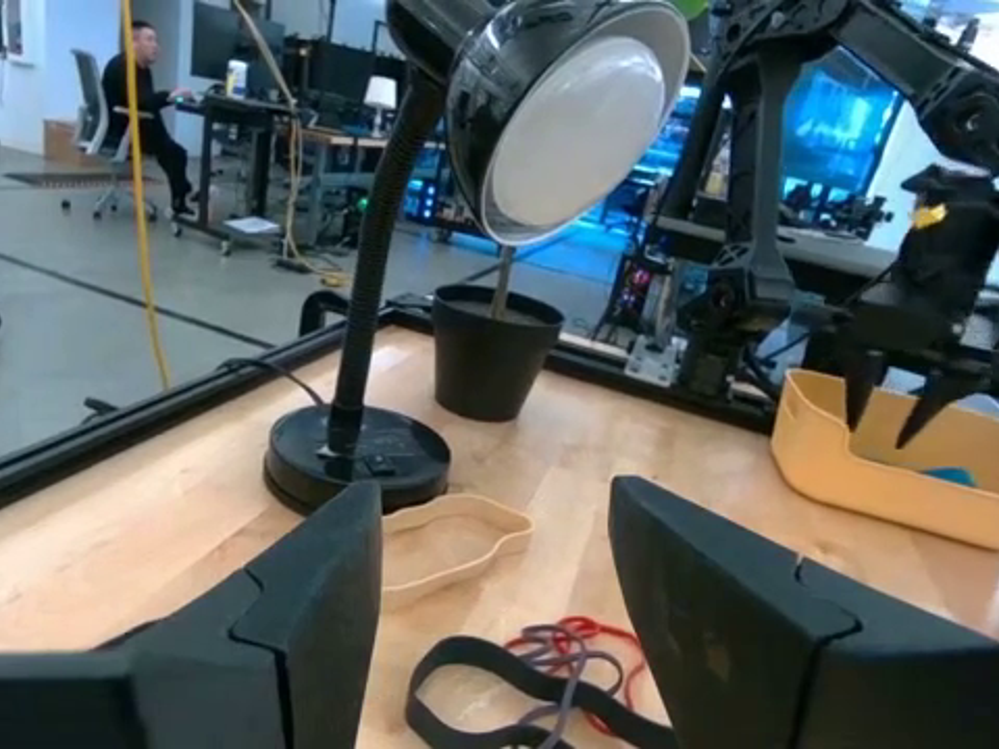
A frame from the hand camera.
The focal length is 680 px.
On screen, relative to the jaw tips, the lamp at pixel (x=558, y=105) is higher.
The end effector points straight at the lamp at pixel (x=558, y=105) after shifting 4.4 cm to the right and 6.8 cm up.
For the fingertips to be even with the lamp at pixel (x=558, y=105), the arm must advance 21.5 cm.
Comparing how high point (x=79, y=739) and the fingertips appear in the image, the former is lower.
